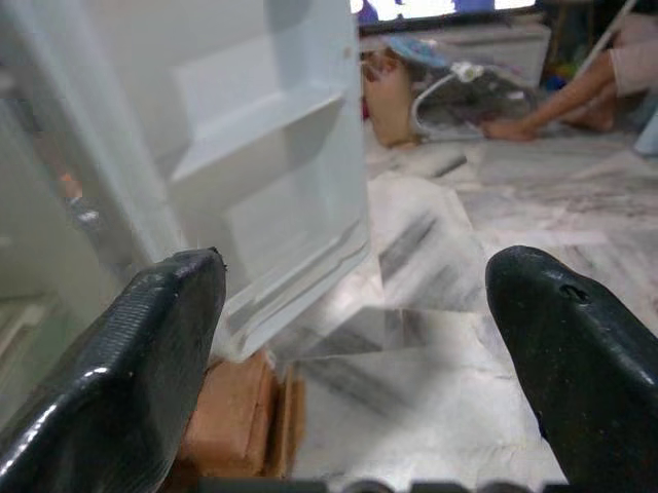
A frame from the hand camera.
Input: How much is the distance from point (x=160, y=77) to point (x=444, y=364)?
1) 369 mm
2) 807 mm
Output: 2
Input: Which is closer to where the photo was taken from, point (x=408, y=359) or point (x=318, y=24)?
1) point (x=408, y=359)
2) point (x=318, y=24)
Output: 2
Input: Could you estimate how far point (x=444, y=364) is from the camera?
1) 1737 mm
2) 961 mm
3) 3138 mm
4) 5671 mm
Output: 2
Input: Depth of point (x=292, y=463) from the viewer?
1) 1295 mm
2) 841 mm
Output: 2
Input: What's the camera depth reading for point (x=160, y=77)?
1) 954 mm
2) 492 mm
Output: 2
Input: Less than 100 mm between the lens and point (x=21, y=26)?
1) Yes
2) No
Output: 2
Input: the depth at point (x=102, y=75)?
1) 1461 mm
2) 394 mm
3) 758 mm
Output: 2
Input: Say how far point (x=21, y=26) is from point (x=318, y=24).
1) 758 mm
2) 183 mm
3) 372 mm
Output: 3
